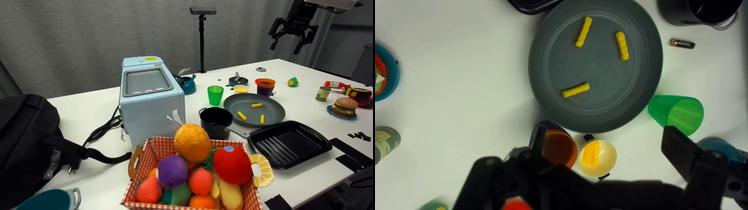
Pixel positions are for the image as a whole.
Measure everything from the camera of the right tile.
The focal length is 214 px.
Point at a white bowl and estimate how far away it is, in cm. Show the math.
Position in the image: (608, 155)
Opposite edges: (591, 176), (602, 140)
Span in the image = sqrt((602 - 591)^2 + (176 - 140)^2) = 38 px
Physical span ≈ 7.9 cm
Distance from the camera = focal length * physical span / span in the image = 214 * 7.9 / 38 = 44.5 cm
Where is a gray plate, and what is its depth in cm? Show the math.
Position in the image: (599, 67)
Opposite edges: (528, 67), (662, 67)
Span in the image = 662 - 528 = 134 px
Physical span ≈ 25.1 cm
Distance from the camera = focal length * physical span / span in the image = 214 * 25.1 / 134 = 40.1 cm
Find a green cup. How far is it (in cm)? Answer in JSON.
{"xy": [685, 115], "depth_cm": 42.9}
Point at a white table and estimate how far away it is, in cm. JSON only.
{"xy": [470, 102], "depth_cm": 38.4}
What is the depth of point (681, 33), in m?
0.434
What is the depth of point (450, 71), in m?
0.364
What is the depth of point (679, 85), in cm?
46.6
